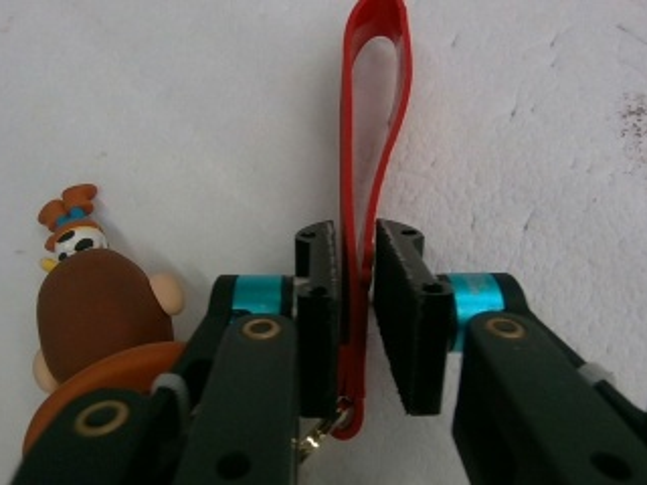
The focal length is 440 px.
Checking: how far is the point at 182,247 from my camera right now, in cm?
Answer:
11.7
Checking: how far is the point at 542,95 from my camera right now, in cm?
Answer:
12.5
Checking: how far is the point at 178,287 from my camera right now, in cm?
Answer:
9.9
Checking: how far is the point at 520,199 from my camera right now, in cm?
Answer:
11.7
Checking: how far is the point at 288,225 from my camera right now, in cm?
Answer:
11.7
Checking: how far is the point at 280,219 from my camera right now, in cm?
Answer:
11.8
